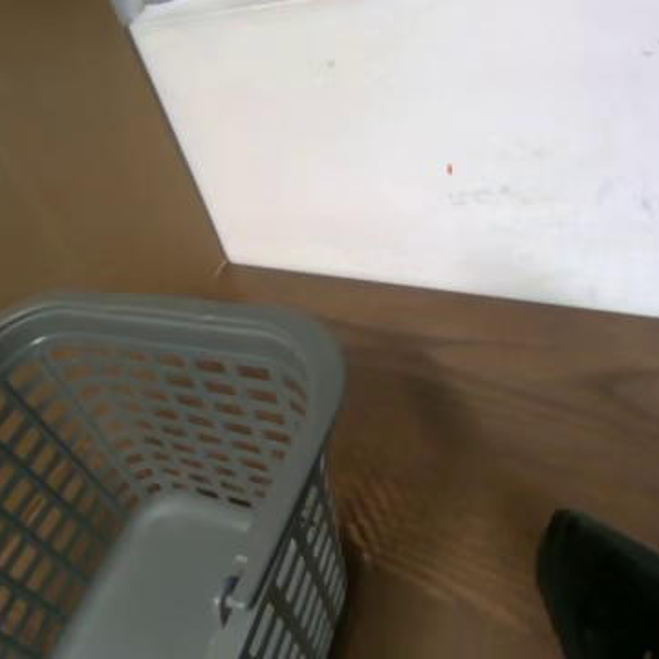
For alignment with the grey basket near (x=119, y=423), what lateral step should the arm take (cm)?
11.6 centimetres left
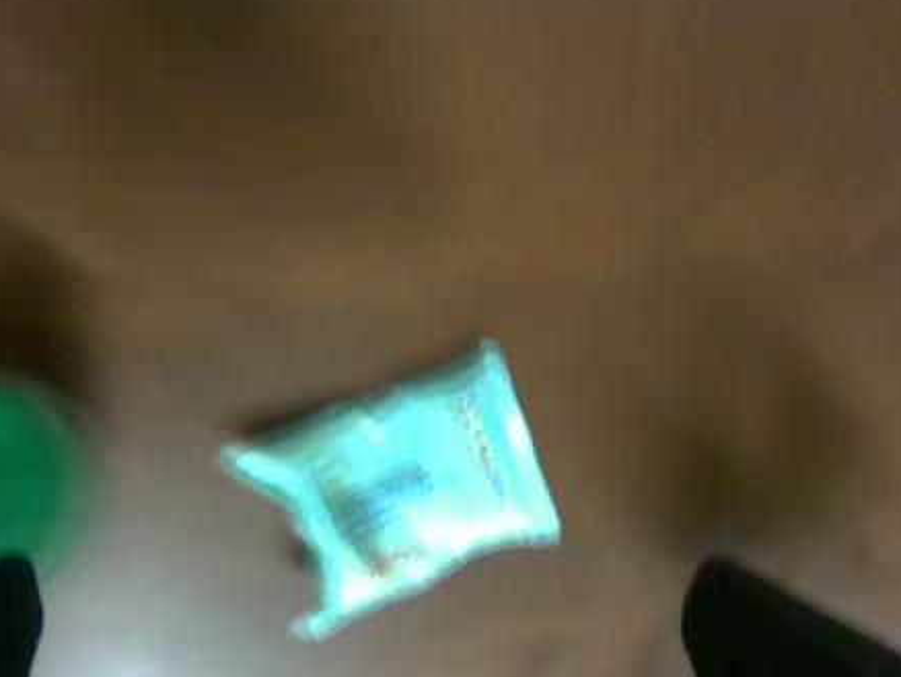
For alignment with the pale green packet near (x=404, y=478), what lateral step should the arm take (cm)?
2.2 centimetres right
